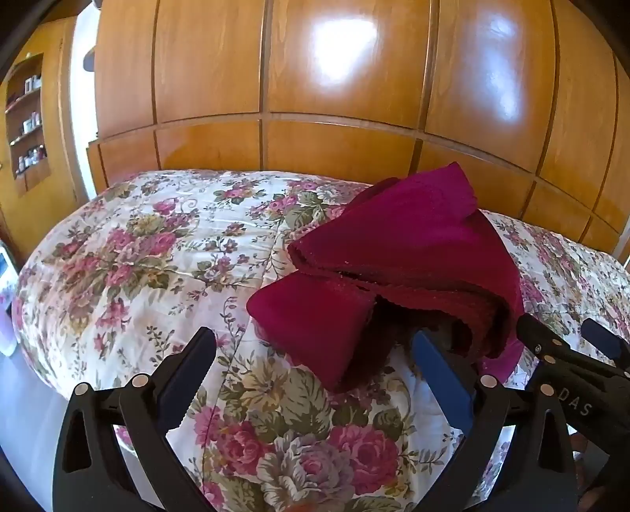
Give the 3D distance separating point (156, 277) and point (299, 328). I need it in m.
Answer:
about 0.225 m
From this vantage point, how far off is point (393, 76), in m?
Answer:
about 0.447 m
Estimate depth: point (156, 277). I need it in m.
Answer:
about 0.286 m
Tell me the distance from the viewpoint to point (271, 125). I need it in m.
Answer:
about 0.584 m
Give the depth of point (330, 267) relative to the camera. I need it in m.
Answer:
about 0.222 m
